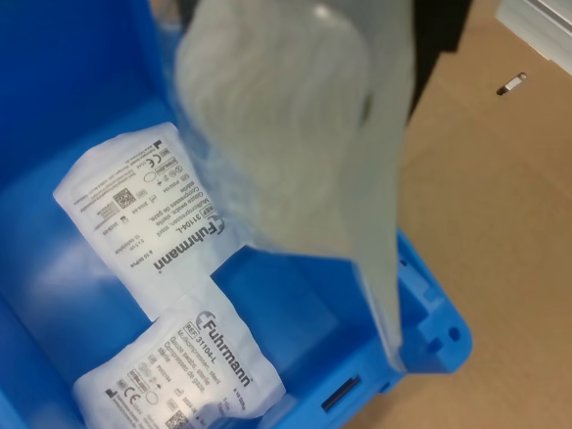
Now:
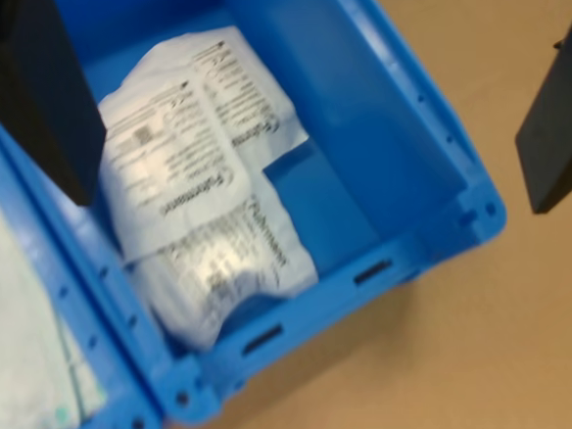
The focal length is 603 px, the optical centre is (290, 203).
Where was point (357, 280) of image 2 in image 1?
[326, 405]
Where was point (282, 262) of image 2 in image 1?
[245, 382]
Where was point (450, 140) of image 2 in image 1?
[404, 264]
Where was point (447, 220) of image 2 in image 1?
[411, 343]
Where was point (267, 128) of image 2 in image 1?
[212, 231]
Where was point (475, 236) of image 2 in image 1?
[443, 366]
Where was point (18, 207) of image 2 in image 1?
out of view
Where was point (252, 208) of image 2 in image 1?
[207, 326]
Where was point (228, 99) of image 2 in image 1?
[168, 210]
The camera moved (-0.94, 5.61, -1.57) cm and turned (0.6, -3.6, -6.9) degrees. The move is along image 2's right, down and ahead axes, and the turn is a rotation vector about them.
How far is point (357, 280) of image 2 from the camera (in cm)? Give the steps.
In image 1: (326, 405)
Lens distortion: small
Corrected for the turn = (326, 405) rotated by (-0.6, 3.6, 6.9) degrees = (339, 418)
Disparity in y = 418 - 280 = 138 px
Pixels from centre = 418 - 203 = 215 px
Depth = (focal length × move down - pixels from centre × move ahead) / disparity = (603 × 5.61 - 215 × (-1.57)) / 138 = (3382.83 - (-337.55)) / 138 = 3720.38 / 138 = 27.0 cm
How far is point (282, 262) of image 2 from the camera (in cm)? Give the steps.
In image 1: (245, 382)
Lens distortion: small
Corrected for the turn = (245, 382) rotated by (-0.6, 3.6, 6.9) degrees = (261, 384)
Disparity in y = 384 - 262 = 122 px
Pixels from centre = 384 - 203 = 181 px
Depth = (focal length × move down - pixels from centre × move ahead) / disparity = (603 × 5.61 - 181 × (-1.57)) / 122 = (3382.83 - (-284.17)) / 122 = 3667 / 122 = 30.1 cm
